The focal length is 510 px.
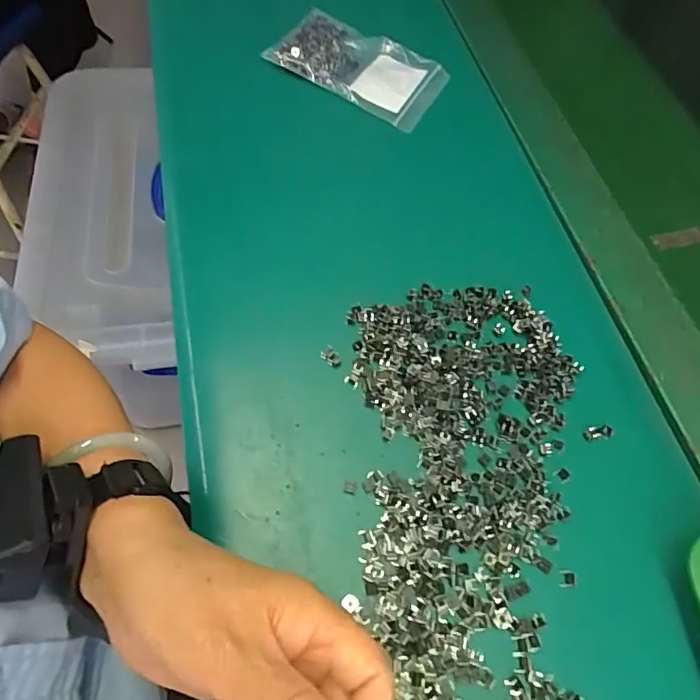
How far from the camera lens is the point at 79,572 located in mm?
234

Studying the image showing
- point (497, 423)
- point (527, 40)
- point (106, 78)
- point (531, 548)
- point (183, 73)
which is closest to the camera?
point (531, 548)

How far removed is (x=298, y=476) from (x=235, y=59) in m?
0.439

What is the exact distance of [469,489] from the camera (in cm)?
29.3

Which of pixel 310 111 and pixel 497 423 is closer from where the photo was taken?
pixel 497 423

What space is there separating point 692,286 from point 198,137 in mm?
545

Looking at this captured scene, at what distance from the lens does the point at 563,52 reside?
79.1cm

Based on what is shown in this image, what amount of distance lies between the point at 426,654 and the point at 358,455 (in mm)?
107

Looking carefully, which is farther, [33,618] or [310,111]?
[310,111]

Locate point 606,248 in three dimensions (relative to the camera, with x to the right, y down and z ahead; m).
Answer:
(0.201, -0.079, 0.396)

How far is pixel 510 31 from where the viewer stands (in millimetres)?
737

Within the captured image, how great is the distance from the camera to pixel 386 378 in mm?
323

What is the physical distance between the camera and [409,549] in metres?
0.273

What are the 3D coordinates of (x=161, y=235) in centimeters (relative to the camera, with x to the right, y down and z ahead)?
(-29.8, -18.1, 81.6)

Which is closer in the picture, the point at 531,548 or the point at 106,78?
the point at 531,548

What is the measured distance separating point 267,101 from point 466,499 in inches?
16.76

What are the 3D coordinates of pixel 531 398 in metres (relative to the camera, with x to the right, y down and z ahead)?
(0.117, 0.031, 0.326)

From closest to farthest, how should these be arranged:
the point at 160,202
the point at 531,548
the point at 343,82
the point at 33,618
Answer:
the point at 33,618 → the point at 531,548 → the point at 343,82 → the point at 160,202

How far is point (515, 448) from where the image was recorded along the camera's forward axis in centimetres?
30.8

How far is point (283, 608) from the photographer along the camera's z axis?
0.200m

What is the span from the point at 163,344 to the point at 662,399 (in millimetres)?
611

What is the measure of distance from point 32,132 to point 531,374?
4.531 ft

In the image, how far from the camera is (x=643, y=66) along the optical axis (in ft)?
2.810
